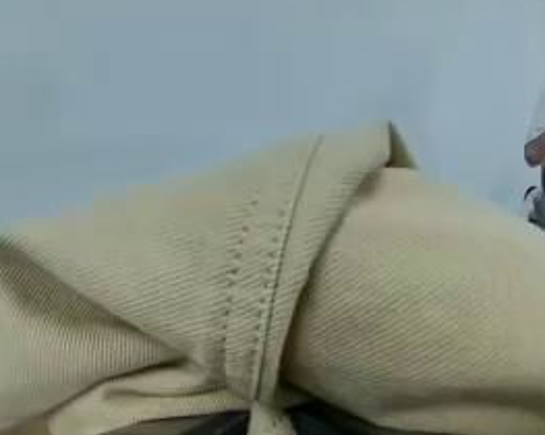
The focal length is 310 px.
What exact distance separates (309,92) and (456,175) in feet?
3.389

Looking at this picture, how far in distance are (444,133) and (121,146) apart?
1564 millimetres

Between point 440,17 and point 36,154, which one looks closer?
point 36,154

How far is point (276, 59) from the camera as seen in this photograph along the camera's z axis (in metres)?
1.187

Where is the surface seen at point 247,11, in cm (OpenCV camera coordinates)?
(-9.0, -78.3, 108.5)

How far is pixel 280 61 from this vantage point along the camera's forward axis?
1195 millimetres

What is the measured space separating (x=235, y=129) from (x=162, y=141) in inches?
11.55

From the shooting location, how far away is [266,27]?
3.698ft

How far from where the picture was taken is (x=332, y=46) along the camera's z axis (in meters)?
1.225

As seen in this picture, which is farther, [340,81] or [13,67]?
[340,81]

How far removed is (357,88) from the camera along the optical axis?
1.325 meters

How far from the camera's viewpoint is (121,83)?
1067 mm

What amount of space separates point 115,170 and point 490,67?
1956 mm

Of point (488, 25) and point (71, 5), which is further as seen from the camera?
point (488, 25)

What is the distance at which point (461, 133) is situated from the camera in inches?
62.24

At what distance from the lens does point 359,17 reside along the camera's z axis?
1200mm

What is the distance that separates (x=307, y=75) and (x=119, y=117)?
0.765m

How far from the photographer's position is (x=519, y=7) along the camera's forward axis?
1.336 m

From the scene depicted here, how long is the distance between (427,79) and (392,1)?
0.412 m

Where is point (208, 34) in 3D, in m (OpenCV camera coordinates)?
(-0.234, -0.688, 1.081)

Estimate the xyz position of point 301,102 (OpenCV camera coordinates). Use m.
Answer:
(0.121, -0.482, 1.280)
